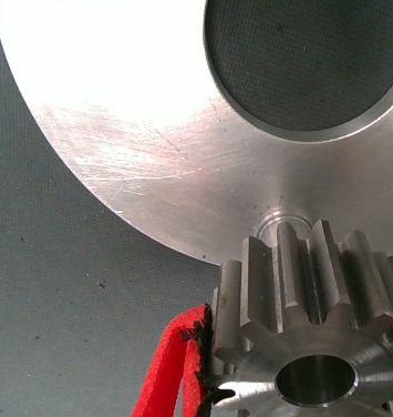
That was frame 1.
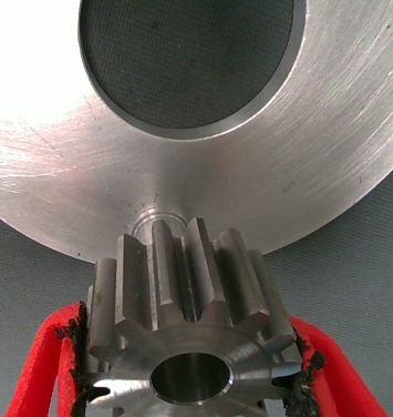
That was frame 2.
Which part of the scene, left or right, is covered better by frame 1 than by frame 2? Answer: left
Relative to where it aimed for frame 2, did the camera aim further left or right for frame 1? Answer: left
